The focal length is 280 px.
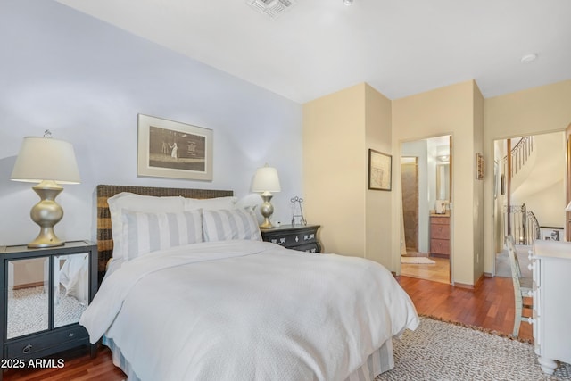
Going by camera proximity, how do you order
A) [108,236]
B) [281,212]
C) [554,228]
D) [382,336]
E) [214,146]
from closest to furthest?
[382,336] → [108,236] → [214,146] → [281,212] → [554,228]

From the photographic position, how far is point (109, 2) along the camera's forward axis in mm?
2242

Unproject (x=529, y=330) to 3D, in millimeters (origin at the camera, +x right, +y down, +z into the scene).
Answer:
(2108, 1210, 2414)

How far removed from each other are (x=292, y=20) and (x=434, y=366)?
9.50ft

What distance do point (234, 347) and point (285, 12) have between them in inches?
96.5

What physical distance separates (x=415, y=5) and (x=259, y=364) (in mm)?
2701

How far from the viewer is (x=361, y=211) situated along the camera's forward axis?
3.75m

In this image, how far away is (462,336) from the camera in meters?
2.30

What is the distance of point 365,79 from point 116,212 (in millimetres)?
3224

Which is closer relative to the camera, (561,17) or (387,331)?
(387,331)

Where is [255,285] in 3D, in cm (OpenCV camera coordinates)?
(-14, 46, 135)

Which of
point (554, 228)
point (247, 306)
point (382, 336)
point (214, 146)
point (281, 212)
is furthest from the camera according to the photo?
point (554, 228)

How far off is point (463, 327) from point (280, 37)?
3141mm

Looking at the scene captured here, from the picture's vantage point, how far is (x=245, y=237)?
8.38 feet

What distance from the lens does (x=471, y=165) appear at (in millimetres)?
3715

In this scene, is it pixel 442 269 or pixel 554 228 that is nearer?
pixel 442 269

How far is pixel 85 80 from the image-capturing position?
92.4 inches

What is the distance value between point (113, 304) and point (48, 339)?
28.5 inches

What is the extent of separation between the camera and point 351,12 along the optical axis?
2348 mm

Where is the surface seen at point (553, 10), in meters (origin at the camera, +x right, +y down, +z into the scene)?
(2.20, -1.48, 2.29)

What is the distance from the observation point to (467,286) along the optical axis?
3670 mm

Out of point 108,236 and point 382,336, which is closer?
point 382,336

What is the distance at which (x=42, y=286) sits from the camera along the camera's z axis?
6.12 feet
